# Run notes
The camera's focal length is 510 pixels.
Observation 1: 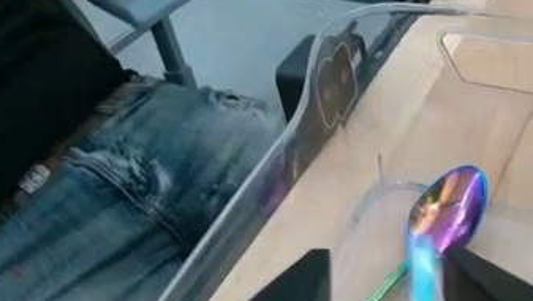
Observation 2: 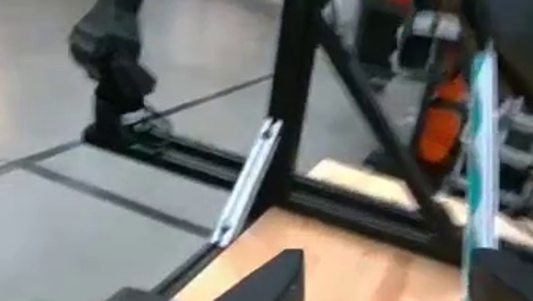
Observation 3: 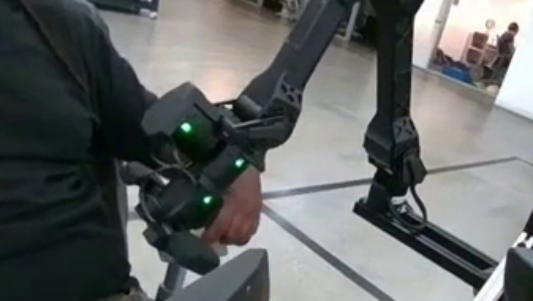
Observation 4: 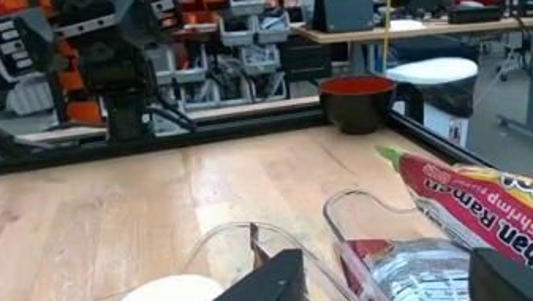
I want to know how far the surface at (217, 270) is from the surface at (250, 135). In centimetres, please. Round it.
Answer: ~30 cm
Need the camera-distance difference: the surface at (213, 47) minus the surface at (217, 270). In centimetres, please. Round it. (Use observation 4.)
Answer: ~202 cm
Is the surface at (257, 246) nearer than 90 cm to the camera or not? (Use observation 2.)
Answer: yes
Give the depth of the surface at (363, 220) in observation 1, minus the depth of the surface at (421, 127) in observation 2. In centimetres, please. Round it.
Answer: -226 cm
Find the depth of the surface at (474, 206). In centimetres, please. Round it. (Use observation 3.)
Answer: ~318 cm
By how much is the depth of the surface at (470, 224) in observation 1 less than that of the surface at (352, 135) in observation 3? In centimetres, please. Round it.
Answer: 405 cm
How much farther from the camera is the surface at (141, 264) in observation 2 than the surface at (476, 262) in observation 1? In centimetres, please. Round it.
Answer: 182 cm
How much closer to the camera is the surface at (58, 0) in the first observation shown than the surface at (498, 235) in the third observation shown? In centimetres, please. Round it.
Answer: 212 cm
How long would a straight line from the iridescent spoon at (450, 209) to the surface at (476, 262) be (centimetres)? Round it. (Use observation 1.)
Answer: ~16 cm
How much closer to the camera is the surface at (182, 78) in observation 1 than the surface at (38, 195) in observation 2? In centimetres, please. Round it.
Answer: 135 cm
